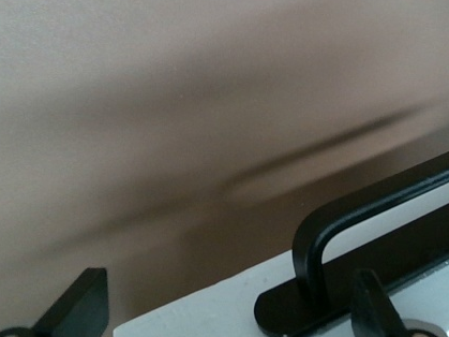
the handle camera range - 0.171 m
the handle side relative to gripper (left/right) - right
